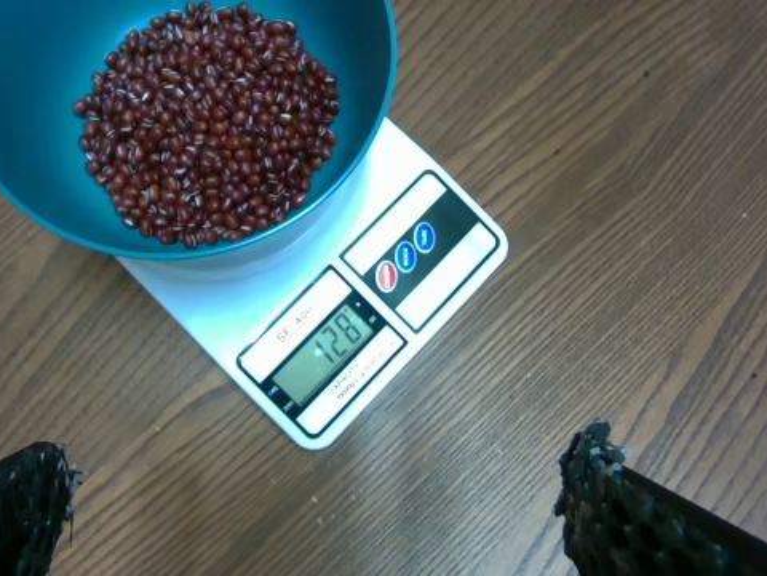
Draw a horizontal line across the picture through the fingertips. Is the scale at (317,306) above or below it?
above
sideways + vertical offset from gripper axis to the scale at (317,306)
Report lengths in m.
left by 0.002 meters; down by 0.050 meters
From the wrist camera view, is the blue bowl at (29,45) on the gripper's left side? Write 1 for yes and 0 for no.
1
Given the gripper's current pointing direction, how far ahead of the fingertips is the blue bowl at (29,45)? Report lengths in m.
0.178 meters
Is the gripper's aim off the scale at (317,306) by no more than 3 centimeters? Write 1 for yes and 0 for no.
0
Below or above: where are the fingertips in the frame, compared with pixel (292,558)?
above
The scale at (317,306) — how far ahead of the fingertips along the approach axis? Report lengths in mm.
159 millimeters
